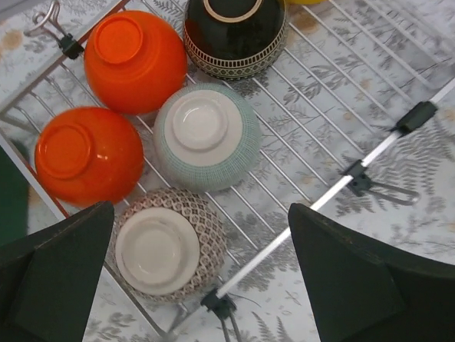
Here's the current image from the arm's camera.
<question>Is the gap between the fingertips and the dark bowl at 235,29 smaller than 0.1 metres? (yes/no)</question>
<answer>No.</answer>
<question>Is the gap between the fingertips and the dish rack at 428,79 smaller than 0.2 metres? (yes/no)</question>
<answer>No.</answer>
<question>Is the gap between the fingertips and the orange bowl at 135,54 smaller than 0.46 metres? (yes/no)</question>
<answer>Yes.</answer>
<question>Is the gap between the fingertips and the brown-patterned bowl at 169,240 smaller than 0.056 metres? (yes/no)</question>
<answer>No.</answer>
